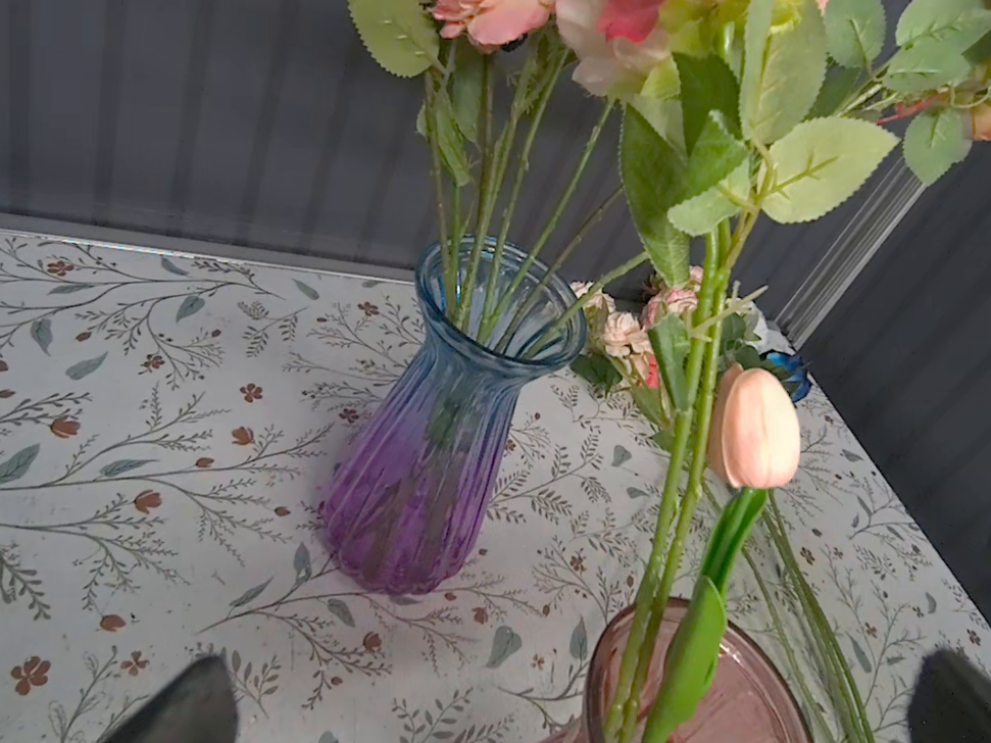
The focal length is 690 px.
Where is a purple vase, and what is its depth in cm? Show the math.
Pixel: (412, 488)
Opposite edges: (388, 592), (522, 253)
Size in pixels = sqrt((522 - 388)^2 + (592 - 253)^2) = 365 px
Physical size: about 22.2 cm
Depth = focal length * physical size / size in pixels = 690 * 22.2 / 365 = 42.0 cm
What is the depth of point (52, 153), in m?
0.557
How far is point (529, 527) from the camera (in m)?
0.556
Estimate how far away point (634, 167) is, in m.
0.258
